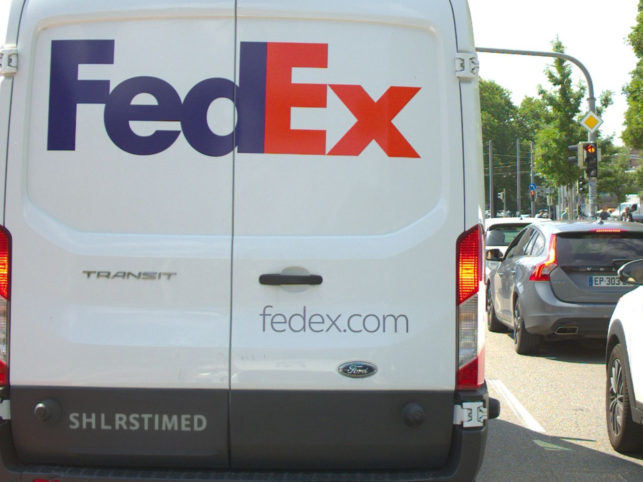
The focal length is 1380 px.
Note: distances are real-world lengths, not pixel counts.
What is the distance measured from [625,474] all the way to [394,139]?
3694 millimetres

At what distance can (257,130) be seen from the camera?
518 centimetres

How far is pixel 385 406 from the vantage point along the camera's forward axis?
507 centimetres

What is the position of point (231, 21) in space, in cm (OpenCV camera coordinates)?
(-34, -83, 524)

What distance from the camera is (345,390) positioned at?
16.8 feet

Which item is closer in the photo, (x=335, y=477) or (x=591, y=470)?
(x=335, y=477)

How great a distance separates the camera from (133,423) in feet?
17.1

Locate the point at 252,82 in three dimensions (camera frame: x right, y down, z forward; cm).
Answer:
(-26, -60, 520)

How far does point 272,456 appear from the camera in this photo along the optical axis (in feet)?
16.6

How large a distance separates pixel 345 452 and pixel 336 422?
0.38 ft

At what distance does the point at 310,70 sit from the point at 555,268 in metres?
9.43

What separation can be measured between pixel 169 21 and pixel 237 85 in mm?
364

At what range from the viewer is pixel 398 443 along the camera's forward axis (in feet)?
16.8

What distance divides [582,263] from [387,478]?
9322mm

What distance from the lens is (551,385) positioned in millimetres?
12425

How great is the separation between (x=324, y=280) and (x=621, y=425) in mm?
4324

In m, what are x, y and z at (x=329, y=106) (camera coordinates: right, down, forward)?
(0.03, -0.51, 5.22)

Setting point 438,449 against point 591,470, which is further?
point 591,470

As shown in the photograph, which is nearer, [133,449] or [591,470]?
[133,449]

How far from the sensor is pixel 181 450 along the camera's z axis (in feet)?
16.9

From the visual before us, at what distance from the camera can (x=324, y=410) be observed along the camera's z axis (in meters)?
5.11
